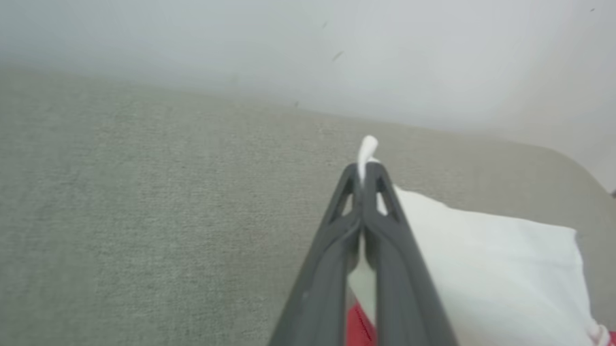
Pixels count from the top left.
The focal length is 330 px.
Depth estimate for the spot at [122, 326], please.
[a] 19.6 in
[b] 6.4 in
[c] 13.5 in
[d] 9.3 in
[b]
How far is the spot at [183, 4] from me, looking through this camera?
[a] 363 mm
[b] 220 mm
[a]
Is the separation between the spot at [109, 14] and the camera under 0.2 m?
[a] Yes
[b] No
[b]
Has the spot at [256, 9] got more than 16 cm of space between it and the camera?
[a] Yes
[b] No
[a]
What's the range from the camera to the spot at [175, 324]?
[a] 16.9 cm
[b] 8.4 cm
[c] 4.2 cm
[a]
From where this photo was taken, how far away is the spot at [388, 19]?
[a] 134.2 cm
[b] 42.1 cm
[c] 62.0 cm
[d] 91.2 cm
[b]
